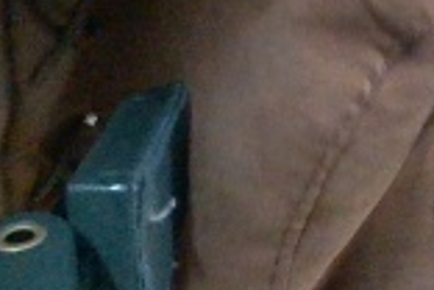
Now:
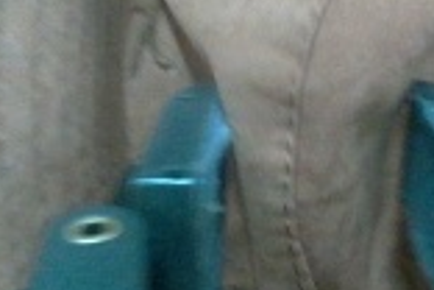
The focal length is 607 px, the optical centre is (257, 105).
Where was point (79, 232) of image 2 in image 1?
on the gripper
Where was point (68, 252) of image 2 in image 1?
on the gripper
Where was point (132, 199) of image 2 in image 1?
on the gripper
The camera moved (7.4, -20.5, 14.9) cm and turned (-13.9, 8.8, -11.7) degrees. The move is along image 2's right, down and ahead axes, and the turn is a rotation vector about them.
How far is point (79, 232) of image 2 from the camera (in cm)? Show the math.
Match in image 1: it moves with the camera, so can't triangulate
Depth by eye ≈ 7.4 cm
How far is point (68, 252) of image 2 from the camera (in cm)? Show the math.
Match in image 1: it moves with the camera, so can't triangulate
Depth by eye ≈ 7.0 cm
